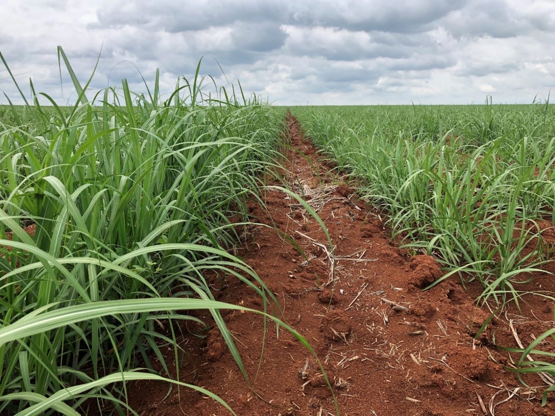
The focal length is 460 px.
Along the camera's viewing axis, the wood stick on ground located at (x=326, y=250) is 3.19 meters out.
